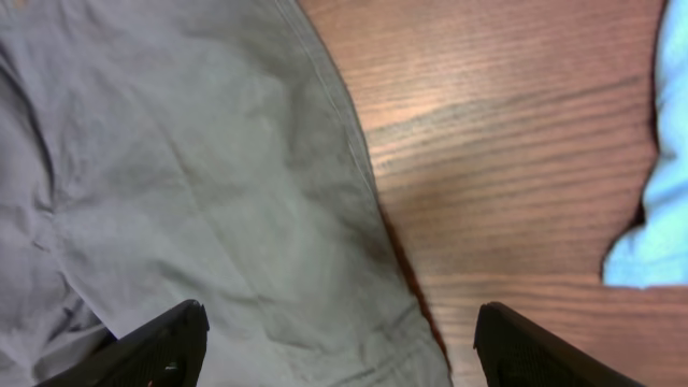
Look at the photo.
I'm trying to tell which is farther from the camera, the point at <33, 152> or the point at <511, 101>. the point at <33, 152>
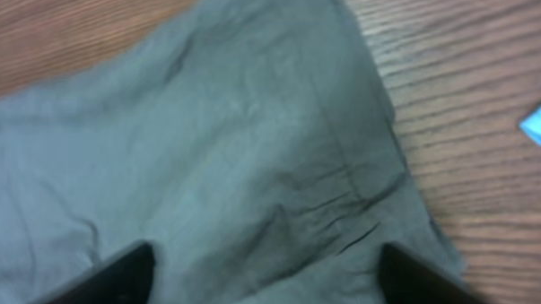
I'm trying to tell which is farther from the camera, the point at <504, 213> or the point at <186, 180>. the point at <186, 180>
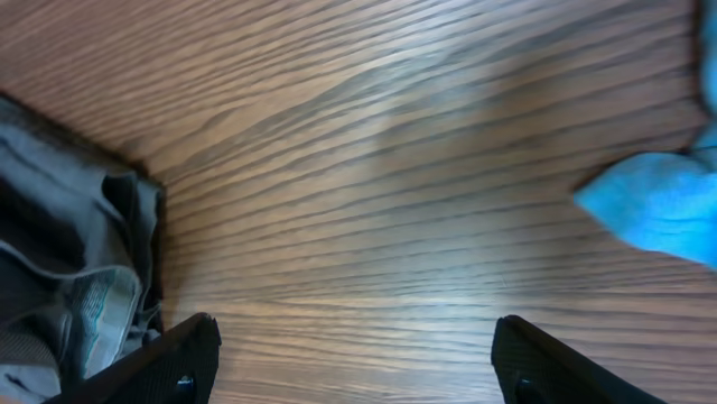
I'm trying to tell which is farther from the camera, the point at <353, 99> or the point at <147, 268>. the point at <147, 268>
